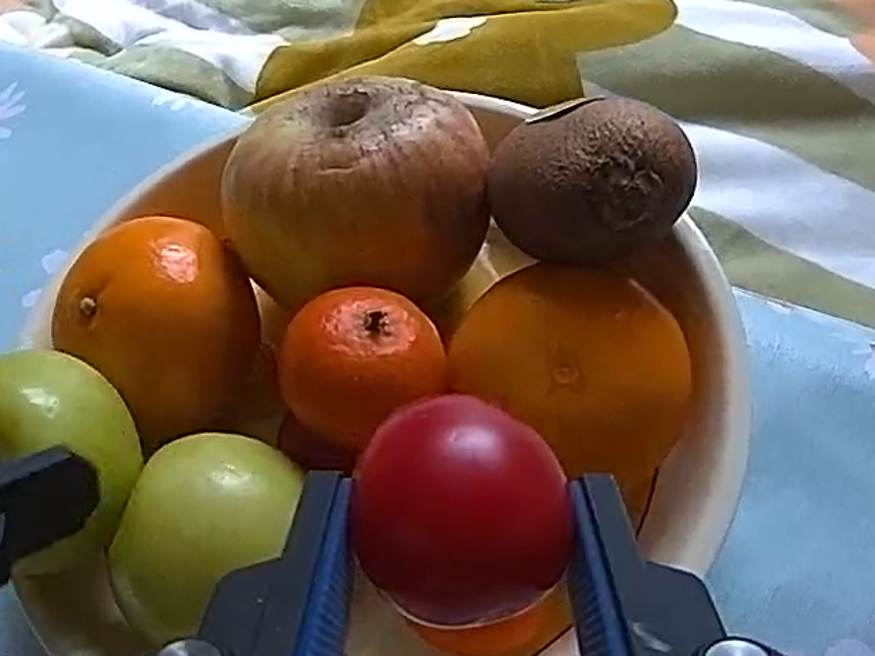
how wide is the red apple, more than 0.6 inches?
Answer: Yes.
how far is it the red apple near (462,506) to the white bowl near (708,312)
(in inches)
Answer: ~4.7 inches.
